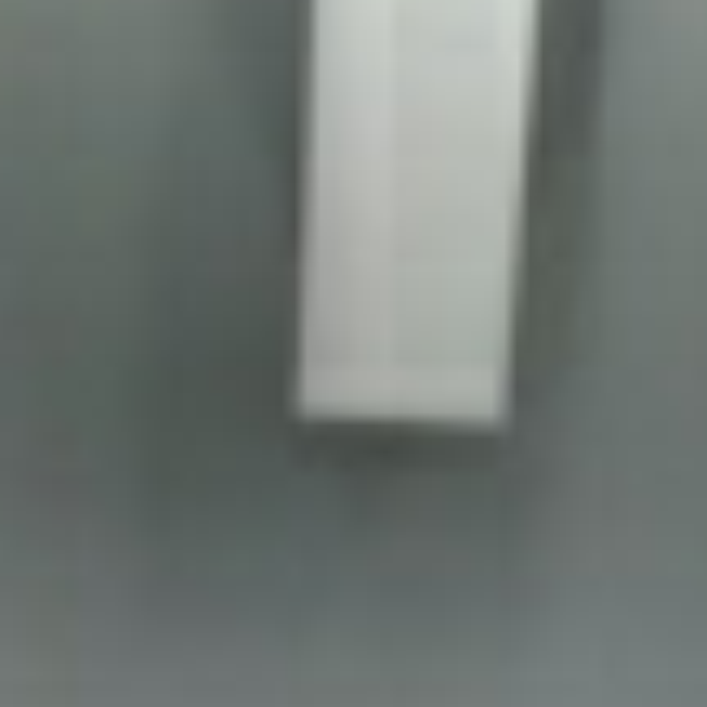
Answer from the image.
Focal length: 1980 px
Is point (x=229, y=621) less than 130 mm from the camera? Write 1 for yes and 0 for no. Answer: 0
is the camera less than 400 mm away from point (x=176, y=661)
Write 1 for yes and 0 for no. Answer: 1
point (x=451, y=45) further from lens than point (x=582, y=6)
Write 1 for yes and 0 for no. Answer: 0
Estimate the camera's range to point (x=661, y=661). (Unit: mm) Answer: 235 mm, roughly.
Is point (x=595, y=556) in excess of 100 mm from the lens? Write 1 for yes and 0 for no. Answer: 1
